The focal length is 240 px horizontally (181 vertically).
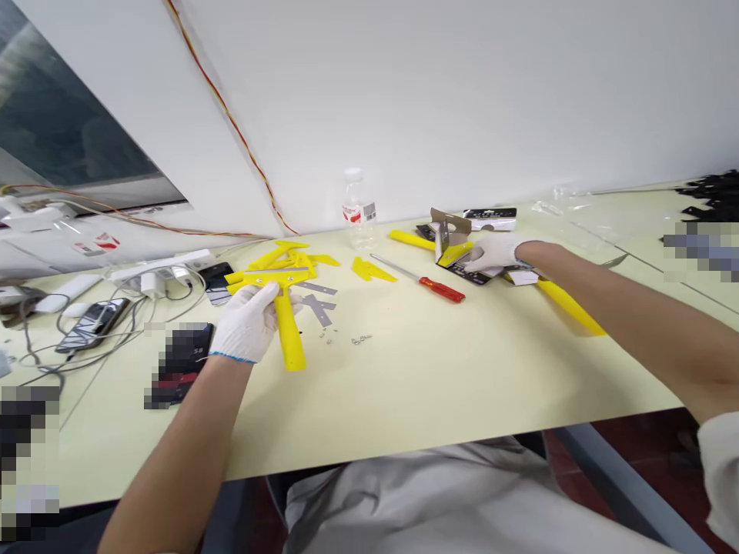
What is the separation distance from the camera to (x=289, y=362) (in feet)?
1.050

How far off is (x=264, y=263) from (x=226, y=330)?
26.9 centimetres

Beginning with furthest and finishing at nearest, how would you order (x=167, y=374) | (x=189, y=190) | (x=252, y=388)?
(x=189, y=190) → (x=167, y=374) → (x=252, y=388)

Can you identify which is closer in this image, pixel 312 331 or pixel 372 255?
pixel 312 331

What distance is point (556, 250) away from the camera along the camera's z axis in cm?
35.9

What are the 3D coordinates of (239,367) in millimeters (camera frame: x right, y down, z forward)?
(-157, 144, 283)

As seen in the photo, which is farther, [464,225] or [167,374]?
[464,225]

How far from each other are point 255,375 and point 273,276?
0.198 metres

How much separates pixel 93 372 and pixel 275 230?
0.507 metres

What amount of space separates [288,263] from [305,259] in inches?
1.64

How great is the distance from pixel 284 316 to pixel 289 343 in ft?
0.158

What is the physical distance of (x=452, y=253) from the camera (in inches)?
21.36

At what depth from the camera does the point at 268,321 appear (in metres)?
0.350

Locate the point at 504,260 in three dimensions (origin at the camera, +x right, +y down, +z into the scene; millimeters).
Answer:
(211, -35, 402)

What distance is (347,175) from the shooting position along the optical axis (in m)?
0.442

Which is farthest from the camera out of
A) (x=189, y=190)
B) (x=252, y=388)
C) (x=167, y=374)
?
(x=189, y=190)

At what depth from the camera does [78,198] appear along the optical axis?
0.557 metres

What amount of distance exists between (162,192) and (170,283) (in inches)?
12.70

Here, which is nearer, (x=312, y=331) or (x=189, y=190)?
(x=312, y=331)

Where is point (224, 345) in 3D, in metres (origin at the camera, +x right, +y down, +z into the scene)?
(-0.171, 0.107, 0.275)

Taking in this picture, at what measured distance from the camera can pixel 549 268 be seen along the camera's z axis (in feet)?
1.176

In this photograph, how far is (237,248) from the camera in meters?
0.612

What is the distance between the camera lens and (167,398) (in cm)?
32.7
